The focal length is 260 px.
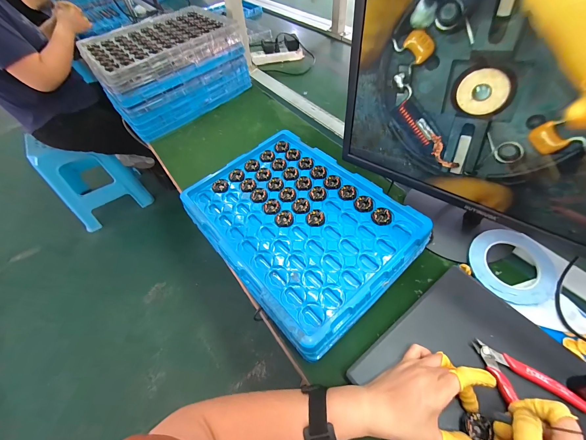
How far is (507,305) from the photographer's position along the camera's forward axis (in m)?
0.378

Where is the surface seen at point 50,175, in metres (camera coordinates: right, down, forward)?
(-1.154, -0.213, 1.237)

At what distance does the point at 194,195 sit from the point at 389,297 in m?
0.400

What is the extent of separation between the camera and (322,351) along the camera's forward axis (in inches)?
13.91

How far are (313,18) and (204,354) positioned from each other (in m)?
1.778

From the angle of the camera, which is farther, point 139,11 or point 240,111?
point 139,11

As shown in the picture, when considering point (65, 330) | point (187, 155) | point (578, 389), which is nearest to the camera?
point (578, 389)

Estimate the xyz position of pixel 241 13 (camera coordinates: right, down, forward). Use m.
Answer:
(-0.161, -0.647, 0.819)

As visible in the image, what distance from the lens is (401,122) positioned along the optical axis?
403 mm

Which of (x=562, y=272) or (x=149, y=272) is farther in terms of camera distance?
(x=149, y=272)

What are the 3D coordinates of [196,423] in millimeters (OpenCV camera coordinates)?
(-109, 231, 296)

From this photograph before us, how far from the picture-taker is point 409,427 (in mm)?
280

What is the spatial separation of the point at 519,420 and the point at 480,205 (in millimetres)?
271

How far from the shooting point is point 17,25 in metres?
0.910

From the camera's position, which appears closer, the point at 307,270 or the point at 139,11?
the point at 307,270

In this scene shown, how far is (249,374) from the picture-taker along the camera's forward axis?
101.3 centimetres

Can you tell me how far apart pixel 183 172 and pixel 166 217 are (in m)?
1.223

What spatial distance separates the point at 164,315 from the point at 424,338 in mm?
1156

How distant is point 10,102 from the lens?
3.251ft

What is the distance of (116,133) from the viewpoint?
134.1 centimetres

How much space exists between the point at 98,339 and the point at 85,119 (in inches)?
40.47

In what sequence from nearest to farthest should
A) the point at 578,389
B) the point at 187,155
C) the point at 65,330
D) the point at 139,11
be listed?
the point at 578,389 → the point at 187,155 → the point at 65,330 → the point at 139,11

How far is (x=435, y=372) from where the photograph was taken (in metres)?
0.301
